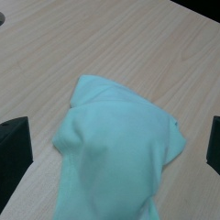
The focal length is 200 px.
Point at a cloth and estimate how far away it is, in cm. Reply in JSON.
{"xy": [115, 147], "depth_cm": 14.0}
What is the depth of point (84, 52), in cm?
27.2
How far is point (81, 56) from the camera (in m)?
0.268
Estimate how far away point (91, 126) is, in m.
0.163
